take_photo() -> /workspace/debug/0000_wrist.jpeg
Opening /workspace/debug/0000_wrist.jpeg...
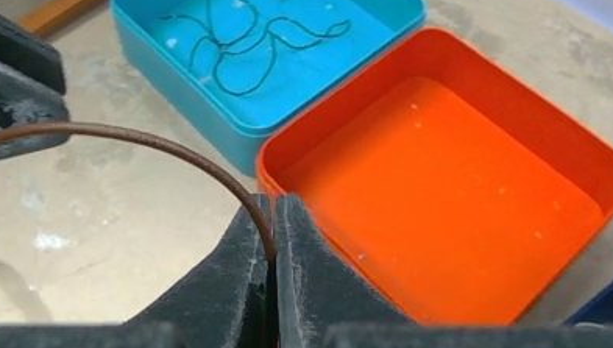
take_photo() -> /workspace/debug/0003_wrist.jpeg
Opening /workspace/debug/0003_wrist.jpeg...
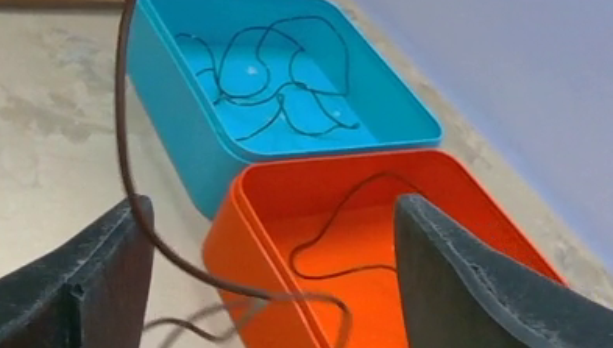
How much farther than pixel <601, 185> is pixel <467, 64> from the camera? 86 mm
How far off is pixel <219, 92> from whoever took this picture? 513 mm
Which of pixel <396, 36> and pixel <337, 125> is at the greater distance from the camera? pixel <396, 36>
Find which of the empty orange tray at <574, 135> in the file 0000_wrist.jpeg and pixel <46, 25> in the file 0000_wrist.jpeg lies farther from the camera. pixel <46, 25> in the file 0000_wrist.jpeg
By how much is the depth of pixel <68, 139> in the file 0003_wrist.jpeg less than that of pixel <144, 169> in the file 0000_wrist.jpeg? 77 mm
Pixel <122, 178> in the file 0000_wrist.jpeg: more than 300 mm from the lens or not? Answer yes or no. yes
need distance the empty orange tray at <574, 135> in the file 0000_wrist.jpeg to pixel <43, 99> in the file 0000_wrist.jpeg 391 mm
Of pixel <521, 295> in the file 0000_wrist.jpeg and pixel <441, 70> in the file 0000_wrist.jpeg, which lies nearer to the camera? pixel <521, 295> in the file 0000_wrist.jpeg
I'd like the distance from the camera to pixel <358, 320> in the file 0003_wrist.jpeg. 406 mm
